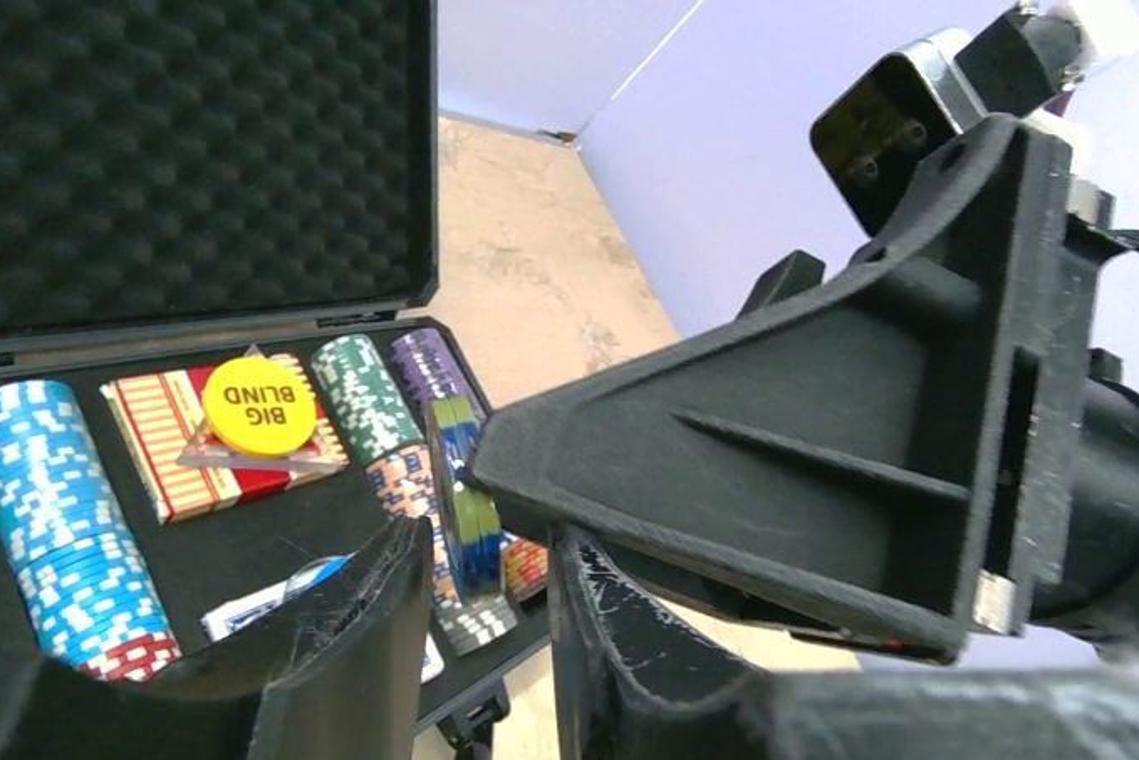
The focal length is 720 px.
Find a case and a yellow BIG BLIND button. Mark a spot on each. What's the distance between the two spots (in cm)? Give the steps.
Case: at (131, 171), depth ≈ 33.0 cm
Yellow BIG BLIND button: at (260, 406), depth ≈ 32.1 cm
Gap in the image plane ≈ 12.6 cm
Depth gap = 33.0 - 32.1 = 0.9 cm
Straight-line distance = sqrt(gap in the image plane^2 + depth gap^2) = sqrt(12.6^2 + 0.9^2) = 12.6 cm
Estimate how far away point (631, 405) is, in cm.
12.2
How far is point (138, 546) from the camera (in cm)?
28.3
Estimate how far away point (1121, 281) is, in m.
0.540
